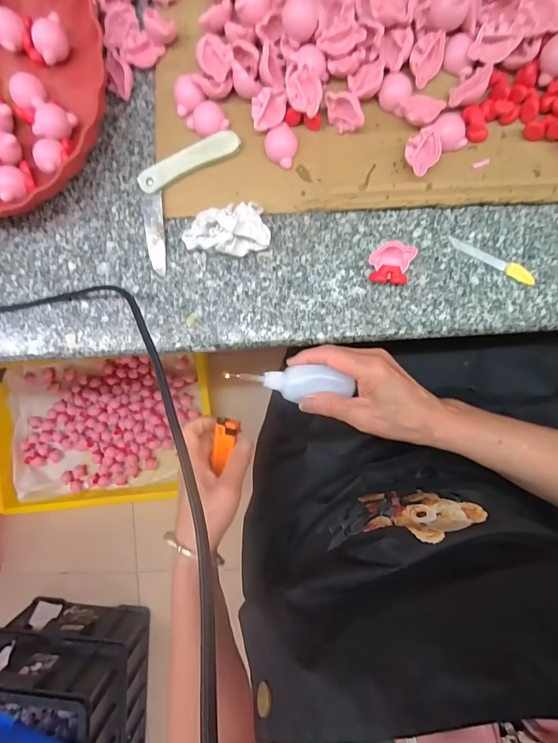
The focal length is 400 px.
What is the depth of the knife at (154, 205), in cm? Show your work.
Edges: (232, 131), (152, 267)
Actual span across the view ≈ 14.3 cm
Span in the image = √((232 - 152)² + (267 - 131)²) = 158 px
Distance = focal length × actual span / span in the image = 400 × 14.3 / 158 = 36.2 cm
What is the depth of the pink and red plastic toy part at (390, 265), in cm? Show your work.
Edges: (369, 256), (416, 256)
Actual span across the view ≈ 4.1 cm
Span in the image = 416 - 369 = 47 px
Distance = focal length × actual span / span in the image = 400 × 4.1 / 47 = 34.9 cm
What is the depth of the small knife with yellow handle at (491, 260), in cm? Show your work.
Edges: (449, 236), (535, 282)
Actual span across the view ≈ 8.4 cm
Span in the image = √((535 - 449)² + (282 - 236)²) = 98 px
Distance = focal length × actual span / span in the image = 400 × 8.4 / 98 = 34.3 cm
